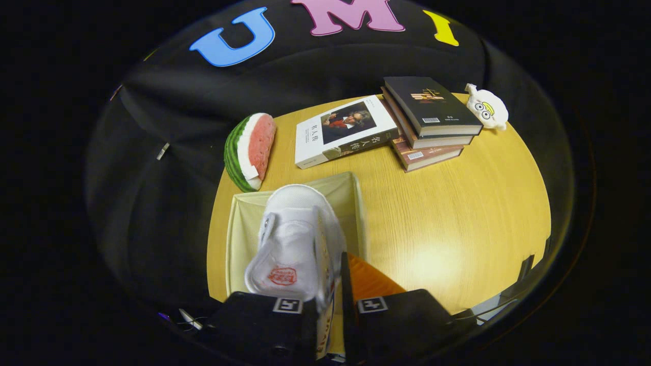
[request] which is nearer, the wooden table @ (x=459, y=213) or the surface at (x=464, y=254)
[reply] surface at (x=464, y=254)
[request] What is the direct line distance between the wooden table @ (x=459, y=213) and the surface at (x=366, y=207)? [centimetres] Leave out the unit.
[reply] 21.0
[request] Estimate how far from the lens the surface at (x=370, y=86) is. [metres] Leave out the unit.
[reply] 0.599
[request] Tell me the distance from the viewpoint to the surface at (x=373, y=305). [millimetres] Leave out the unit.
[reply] 55
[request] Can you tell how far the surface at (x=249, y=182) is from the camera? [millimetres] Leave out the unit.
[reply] 437
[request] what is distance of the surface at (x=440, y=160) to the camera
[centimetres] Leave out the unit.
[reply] 32.8
